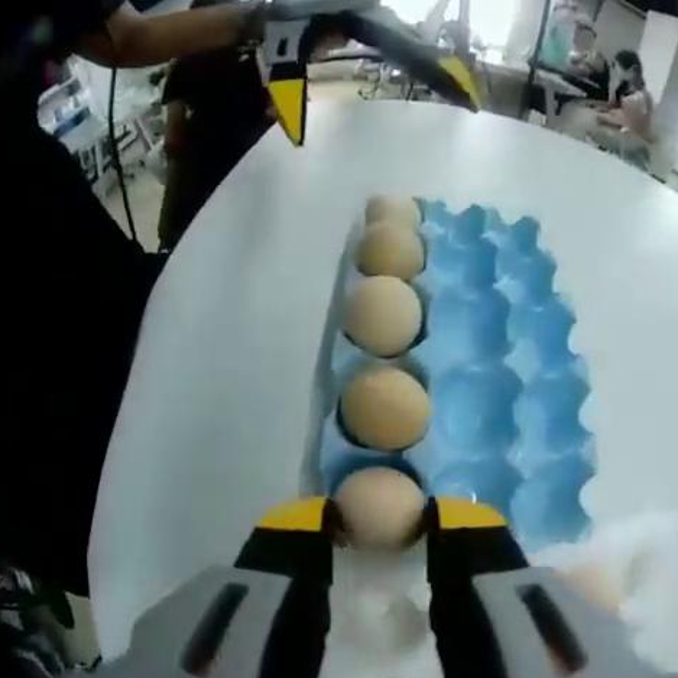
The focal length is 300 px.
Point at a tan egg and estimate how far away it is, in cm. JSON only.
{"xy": [385, 408], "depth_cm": 12.4}
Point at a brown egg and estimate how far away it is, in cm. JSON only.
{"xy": [385, 208], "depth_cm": 18.8}
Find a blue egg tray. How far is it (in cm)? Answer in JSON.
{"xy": [508, 444], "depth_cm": 13.2}
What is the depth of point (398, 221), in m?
0.188
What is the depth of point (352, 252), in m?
0.229
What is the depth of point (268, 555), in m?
0.061
